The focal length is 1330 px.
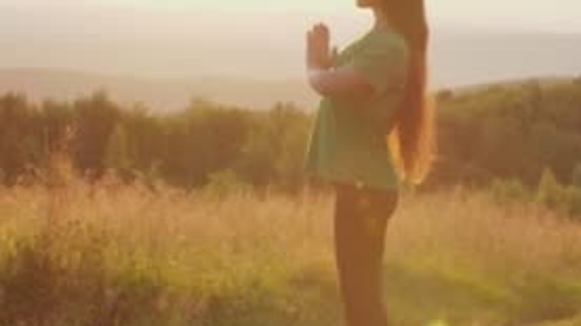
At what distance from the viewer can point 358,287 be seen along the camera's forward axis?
8347mm

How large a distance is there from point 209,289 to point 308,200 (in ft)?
24.8

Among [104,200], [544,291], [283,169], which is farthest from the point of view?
[283,169]

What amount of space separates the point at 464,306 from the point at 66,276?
5.73 metres

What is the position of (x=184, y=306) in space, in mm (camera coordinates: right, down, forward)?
(-860, 1158, 10795)

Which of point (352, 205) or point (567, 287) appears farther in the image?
point (567, 287)

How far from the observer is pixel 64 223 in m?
11.1

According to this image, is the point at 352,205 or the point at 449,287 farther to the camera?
the point at 449,287

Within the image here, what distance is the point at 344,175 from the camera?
26.4 ft

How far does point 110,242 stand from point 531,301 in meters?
6.18

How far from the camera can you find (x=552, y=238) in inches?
753

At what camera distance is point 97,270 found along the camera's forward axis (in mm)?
10700

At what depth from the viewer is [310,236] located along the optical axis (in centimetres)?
1564

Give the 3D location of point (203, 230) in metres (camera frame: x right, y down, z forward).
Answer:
(-0.93, 0.72, 14.17)

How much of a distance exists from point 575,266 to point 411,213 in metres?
2.53

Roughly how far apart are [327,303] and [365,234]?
457 cm

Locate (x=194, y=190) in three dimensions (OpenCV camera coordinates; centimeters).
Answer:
(-130, 37, 1801)

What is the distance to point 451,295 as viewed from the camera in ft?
49.2

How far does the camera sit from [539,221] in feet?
69.3

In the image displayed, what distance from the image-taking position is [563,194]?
73.2 m

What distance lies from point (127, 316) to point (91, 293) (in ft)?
1.11

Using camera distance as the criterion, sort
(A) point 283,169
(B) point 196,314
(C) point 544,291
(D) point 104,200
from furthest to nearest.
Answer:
(A) point 283,169
(C) point 544,291
(D) point 104,200
(B) point 196,314

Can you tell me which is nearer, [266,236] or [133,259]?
[133,259]
